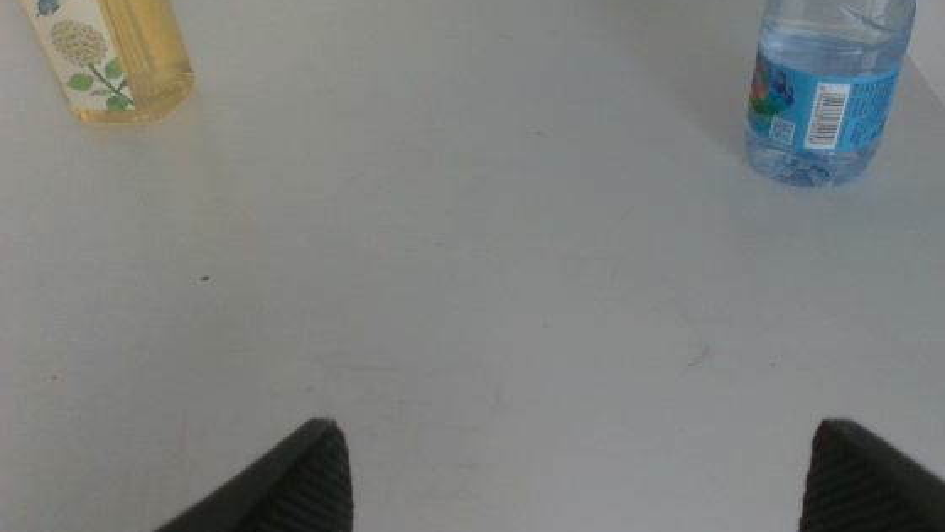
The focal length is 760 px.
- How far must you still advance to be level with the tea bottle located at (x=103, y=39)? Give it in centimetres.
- 32.1 centimetres
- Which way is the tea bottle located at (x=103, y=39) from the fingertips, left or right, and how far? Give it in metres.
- left 0.239 metres
